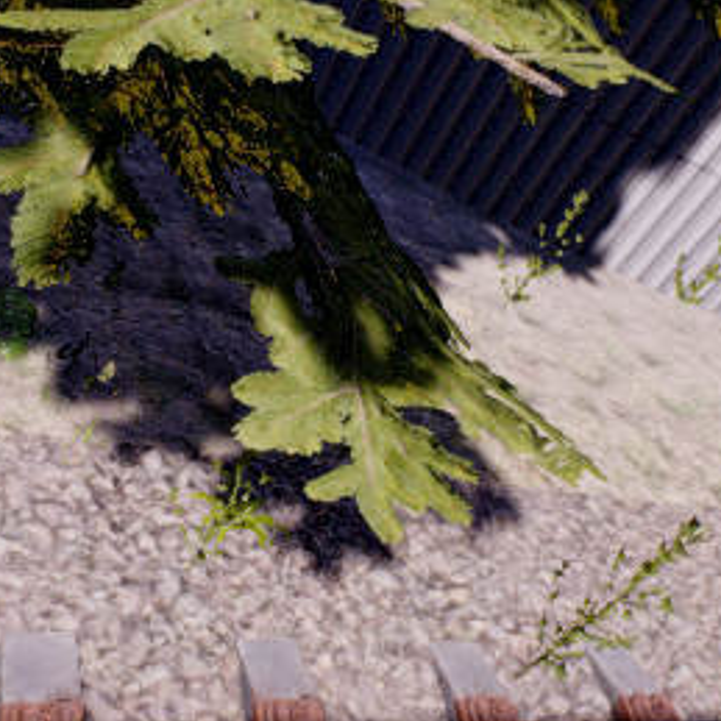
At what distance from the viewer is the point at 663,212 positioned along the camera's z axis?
6.44 metres

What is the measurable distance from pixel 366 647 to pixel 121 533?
97cm

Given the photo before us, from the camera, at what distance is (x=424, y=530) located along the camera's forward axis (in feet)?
12.9

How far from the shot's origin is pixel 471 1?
1867mm

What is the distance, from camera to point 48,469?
3.28 m

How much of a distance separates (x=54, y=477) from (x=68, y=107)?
4.40ft

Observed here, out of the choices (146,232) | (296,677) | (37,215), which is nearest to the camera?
(37,215)

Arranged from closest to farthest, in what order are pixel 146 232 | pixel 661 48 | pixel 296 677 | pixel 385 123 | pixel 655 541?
pixel 146 232 → pixel 296 677 → pixel 655 541 → pixel 661 48 → pixel 385 123

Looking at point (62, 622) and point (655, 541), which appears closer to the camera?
point (62, 622)

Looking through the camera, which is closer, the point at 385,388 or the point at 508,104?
the point at 385,388

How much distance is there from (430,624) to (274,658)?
0.72 m

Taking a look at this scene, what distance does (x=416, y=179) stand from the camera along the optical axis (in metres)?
6.40

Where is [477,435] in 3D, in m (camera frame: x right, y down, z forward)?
(0.41, 0.26, 3.25)

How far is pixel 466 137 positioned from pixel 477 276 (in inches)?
42.7

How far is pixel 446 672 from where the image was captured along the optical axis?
129 inches

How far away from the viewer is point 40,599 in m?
2.84

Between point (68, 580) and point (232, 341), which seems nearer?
point (68, 580)

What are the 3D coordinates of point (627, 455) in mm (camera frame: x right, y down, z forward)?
(1504, 527, 5163)

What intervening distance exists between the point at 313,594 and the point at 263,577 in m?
0.20

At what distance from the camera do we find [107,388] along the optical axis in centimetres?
375

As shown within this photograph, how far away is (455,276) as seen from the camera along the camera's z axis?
5686mm

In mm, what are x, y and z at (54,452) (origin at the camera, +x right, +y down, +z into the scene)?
(-1182, 347, 3378)

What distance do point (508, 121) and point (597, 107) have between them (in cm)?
58
